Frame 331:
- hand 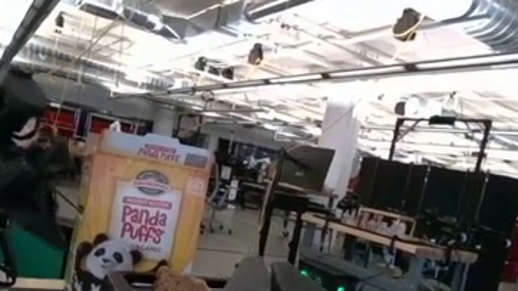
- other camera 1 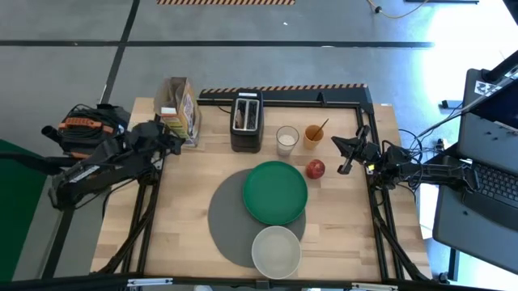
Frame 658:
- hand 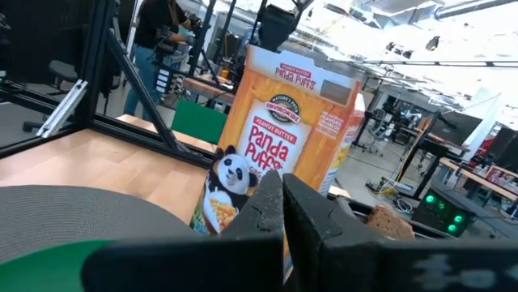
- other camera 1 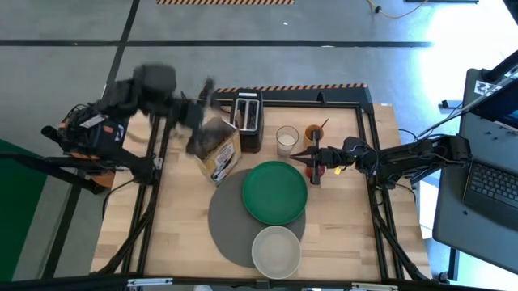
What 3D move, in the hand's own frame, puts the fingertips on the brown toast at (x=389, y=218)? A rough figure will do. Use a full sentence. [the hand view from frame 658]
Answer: The hand-frame displacement from the fingertips to the brown toast at (x=389, y=218) is 6 inches right, 5 inches down and 7 inches forward.
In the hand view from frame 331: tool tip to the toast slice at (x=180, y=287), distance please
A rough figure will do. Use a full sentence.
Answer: Distance from the claw tips to the toast slice at (x=180, y=287) is estimated at 14 inches.
